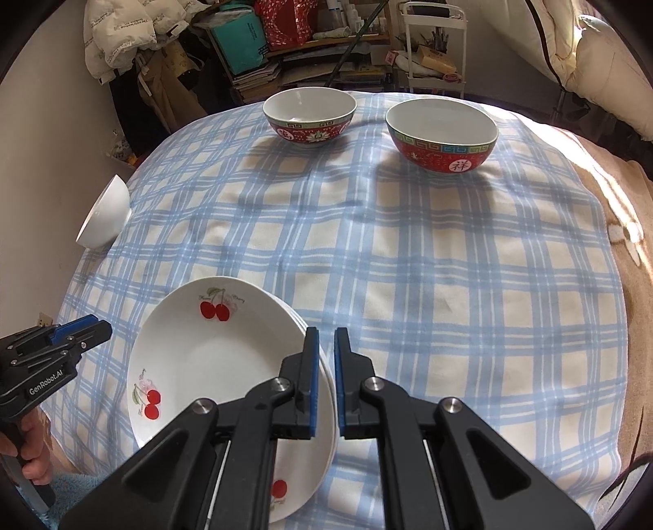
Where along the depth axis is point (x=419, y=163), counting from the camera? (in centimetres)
20.4 cm
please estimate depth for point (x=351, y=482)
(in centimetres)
12.0 cm
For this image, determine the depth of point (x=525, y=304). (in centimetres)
14.7 cm
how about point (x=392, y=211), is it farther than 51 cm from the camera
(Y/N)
N
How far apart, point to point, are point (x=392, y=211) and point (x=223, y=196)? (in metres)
0.180 m
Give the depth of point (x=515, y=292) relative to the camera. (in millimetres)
153 mm
